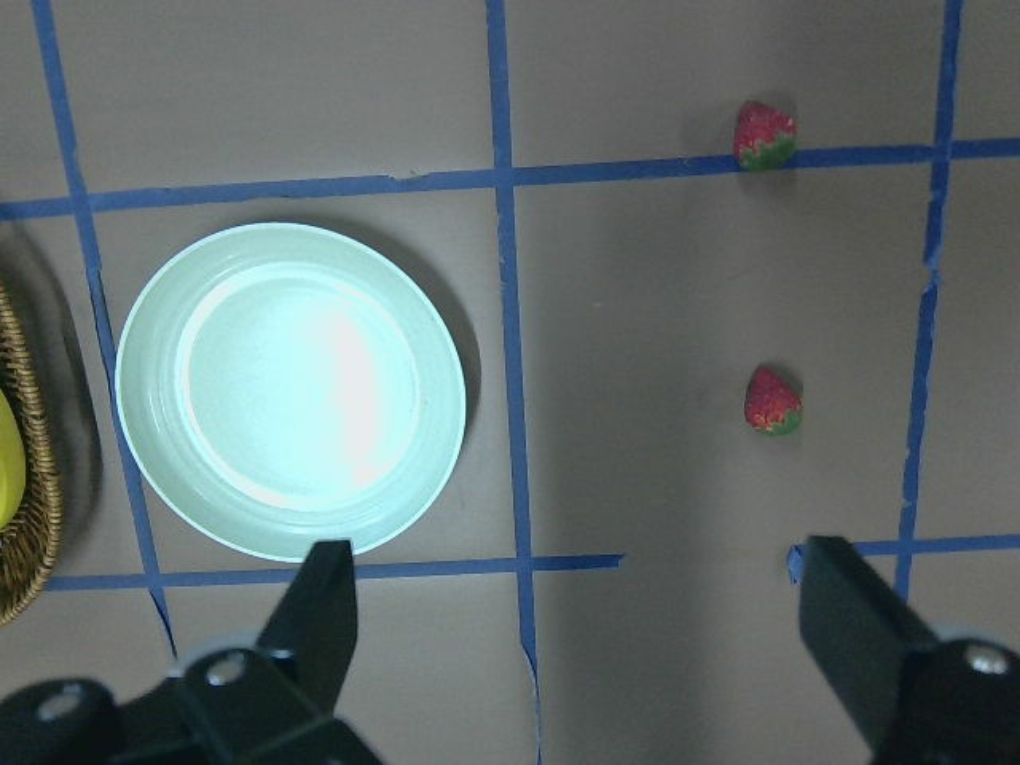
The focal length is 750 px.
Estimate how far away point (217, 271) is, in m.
0.414
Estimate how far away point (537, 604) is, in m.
0.481
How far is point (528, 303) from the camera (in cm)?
42.9
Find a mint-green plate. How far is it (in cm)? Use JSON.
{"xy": [292, 375], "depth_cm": 43.6}
